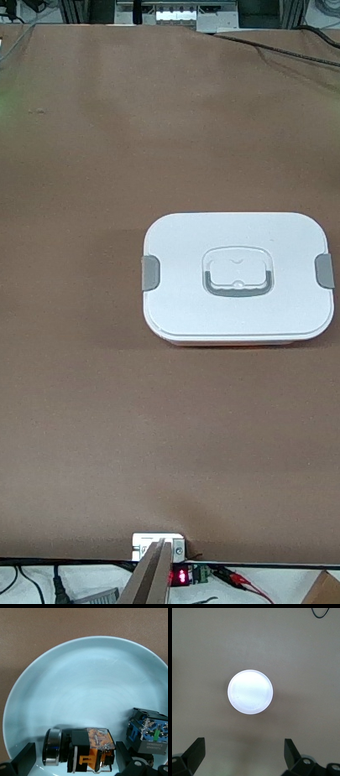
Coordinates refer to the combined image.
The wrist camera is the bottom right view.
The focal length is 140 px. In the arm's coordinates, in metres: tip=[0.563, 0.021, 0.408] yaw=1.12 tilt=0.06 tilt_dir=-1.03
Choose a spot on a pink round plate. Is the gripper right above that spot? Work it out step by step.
Pink round plate: at (250, 692)
Where the gripper would land: (254, 690)
Error right in the image ≈ -0.017 m
Error up in the image ≈ -0.005 m
Image right, in the arm's axes = (cos(yaw), sin(yaw)) = (cos(1.12), sin(1.12)) = (0.436, 0.900)
Image up, in the arm's axes = (-sin(yaw), cos(yaw)) = (-0.900, 0.436)
Move = error right × image right + error up × image up = -0.017 × (0.436, 0.900) + (-0.005) × (-0.900, 0.436) = (-0.003, -0.017) m
New position = tip + move = (0.563, 0.021) + (-0.003, -0.017) = (0.560, 0.004) m
Distance to move = √((-0.003)² + (-0.017)²) = 0.017 m
Lined up (within 0.02 m)? 0.017 < 0.02, so yes
